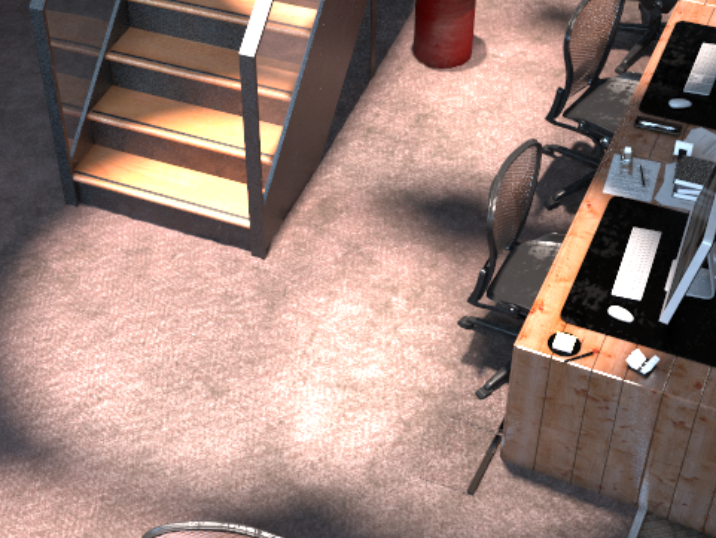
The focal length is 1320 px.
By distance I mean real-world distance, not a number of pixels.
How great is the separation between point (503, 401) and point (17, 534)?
7.42 ft

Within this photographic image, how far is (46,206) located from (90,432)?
163 centimetres

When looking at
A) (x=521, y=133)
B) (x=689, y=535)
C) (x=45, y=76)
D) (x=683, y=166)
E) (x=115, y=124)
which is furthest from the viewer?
(x=521, y=133)

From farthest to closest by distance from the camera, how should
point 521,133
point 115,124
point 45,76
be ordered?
point 521,133 → point 115,124 → point 45,76

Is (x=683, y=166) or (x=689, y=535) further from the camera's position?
(x=683, y=166)

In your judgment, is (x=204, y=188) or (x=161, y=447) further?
(x=204, y=188)

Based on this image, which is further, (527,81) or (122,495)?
(527,81)

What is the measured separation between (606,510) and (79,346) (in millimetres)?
2552

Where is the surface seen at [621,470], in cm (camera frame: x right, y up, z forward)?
(108, -83, 569)

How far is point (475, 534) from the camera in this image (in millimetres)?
5685

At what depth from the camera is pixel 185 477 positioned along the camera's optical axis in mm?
5855

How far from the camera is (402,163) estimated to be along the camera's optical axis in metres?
7.41

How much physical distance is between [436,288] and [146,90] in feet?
6.31

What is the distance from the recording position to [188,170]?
703cm

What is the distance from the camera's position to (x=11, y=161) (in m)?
7.41

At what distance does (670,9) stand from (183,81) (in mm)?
2963

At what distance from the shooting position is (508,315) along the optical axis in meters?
5.98

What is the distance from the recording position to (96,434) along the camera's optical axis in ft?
19.7

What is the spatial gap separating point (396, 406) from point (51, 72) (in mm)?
2379

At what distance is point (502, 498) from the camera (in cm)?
582

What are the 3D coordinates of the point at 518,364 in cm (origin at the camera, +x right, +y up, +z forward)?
(65, -38, 552)

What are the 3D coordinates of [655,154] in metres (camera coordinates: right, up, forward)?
(1.37, 0.54, 6.33)

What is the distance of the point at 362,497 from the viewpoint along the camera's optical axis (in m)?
5.80
